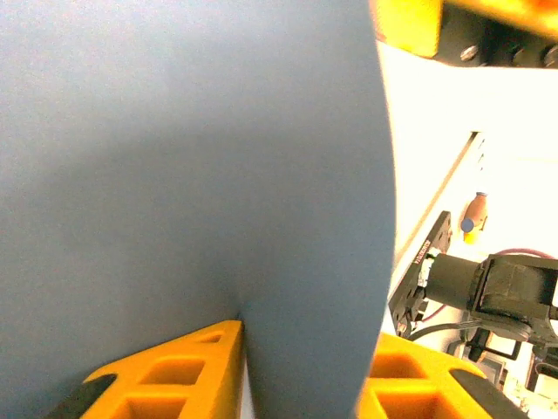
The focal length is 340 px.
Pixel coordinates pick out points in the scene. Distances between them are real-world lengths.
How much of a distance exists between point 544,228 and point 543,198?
67mm

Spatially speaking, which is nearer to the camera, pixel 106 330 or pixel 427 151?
pixel 106 330

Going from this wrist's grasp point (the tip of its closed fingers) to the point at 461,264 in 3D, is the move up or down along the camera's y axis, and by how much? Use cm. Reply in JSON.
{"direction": "down", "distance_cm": 3.7}

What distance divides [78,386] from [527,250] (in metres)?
0.83

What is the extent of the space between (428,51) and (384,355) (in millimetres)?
117

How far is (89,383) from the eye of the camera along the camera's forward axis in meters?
0.06

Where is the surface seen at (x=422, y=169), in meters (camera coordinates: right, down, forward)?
(0.170, -0.043, 0.391)

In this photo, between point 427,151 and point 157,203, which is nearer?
point 157,203

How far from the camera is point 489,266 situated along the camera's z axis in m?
0.40

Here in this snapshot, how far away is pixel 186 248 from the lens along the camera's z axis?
72mm

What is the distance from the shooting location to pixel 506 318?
365mm

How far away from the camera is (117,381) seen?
62mm

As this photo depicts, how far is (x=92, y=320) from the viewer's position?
0.06m

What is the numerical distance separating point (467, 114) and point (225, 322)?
1.744 ft

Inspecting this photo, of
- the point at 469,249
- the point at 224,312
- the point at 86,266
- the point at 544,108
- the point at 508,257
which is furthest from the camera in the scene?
the point at 469,249

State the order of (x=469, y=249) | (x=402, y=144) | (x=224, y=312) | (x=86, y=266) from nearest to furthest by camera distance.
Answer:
(x=86, y=266) → (x=224, y=312) → (x=402, y=144) → (x=469, y=249)

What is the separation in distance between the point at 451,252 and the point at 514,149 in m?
0.22

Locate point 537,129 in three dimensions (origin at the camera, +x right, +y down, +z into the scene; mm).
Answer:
(430, -127, 551)

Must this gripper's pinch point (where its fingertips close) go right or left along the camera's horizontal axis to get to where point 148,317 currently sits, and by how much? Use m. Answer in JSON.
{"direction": "left", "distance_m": 0.027}

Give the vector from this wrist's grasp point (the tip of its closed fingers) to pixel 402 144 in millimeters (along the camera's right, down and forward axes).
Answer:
(124, -96, 239)

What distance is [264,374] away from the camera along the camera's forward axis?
0.07 metres

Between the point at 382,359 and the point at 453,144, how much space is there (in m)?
0.47

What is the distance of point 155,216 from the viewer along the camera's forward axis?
0.07 metres

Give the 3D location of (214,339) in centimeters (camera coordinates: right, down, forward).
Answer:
(-1.4, 3.1, 8.0)

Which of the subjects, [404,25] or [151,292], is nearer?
[151,292]

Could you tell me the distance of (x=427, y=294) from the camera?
439 mm

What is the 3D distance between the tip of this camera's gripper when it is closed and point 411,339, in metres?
0.43
